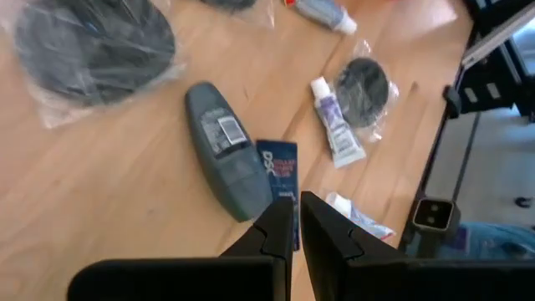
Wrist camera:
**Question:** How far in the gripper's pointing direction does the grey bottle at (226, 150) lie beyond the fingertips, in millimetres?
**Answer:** Around 94 mm to go.

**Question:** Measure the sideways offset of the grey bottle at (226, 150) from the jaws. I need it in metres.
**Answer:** 0.043 m left, more or less.

